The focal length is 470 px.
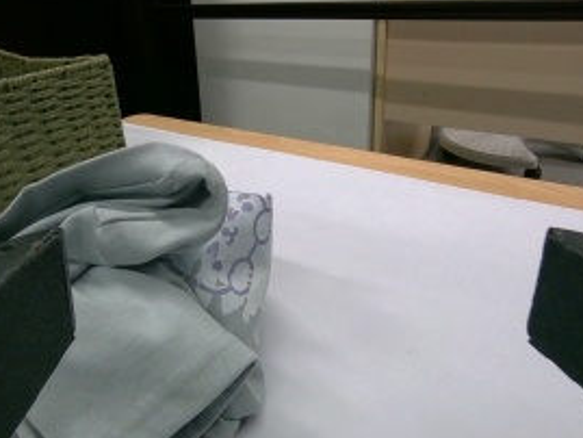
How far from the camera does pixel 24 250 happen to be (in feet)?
0.250

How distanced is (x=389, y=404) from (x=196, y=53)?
5.664ft

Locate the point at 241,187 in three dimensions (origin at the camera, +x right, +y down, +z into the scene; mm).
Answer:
(-49, -31, 454)

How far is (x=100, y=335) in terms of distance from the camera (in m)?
0.175

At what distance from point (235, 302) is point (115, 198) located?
0.073 metres

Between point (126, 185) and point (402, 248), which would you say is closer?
point (126, 185)

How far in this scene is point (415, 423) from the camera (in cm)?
22.1

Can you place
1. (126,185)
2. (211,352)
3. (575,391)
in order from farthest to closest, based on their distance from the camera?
1. (575,391)
2. (126,185)
3. (211,352)

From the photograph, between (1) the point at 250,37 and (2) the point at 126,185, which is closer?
(2) the point at 126,185

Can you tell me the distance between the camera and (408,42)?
4.621ft

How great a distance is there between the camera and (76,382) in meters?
0.171

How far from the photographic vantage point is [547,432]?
0.217 meters

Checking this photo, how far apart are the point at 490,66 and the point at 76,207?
1365 mm

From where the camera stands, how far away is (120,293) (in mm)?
187

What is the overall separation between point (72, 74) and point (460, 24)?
1168 mm

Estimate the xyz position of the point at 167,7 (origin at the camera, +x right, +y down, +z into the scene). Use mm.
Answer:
(-397, -678, 1471)

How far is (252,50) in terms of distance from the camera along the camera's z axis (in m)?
1.641

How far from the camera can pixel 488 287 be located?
1.016ft

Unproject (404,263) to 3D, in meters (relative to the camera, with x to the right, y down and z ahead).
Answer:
(0.077, 0.031, 0.334)

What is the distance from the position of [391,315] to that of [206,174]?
150mm

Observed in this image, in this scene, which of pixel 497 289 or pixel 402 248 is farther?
pixel 402 248

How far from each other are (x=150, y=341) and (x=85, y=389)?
0.098ft

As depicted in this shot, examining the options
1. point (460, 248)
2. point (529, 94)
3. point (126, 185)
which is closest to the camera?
point (126, 185)
